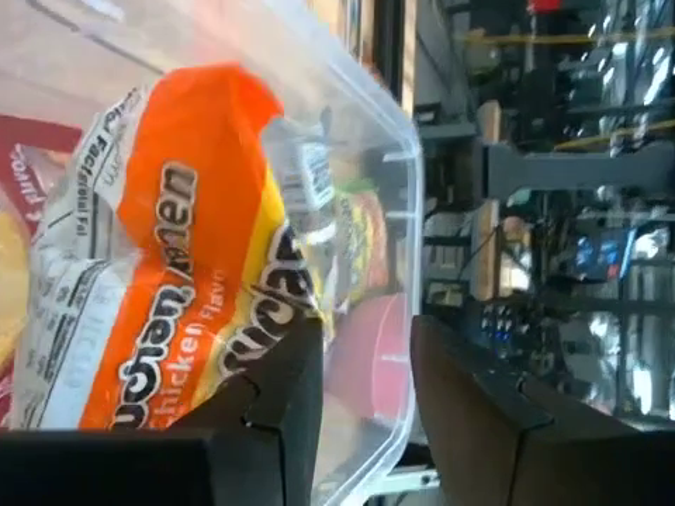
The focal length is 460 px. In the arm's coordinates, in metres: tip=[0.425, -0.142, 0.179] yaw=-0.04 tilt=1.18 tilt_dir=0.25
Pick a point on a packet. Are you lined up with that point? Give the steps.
Packet: at (175, 280)
Where the gripper would land if it went straight down: (23, 298)
Gap right in the image ≈ -0.016 m (measured in the arm's xy plane; from this camera angle, the point appears right of the landing spot)
Gap up in the image ≈ 0.013 m
Image right, in the arm's axes = (cos(yaw), sin(yaw)) = (cos(-0.04), sin(-0.04)) = (0.999, -0.040)
Image up, in the arm's axes = (-sin(yaw), cos(yaw)) = (0.040, 0.999)
Move = gap right × image right + gap up × image up = -0.016 × (0.999, -0.040) + 0.013 × (0.040, 0.999) = (-0.015, 0.014) m
Goal = tip + move = (0.425, -0.142) + (-0.015, 0.014) = (0.410, -0.128) m
Distance to move = √((-0.015)² + 0.014²) = 0.021 m
Lined up (within 0.02 m)? 0.021 ≥ 0.02, so no
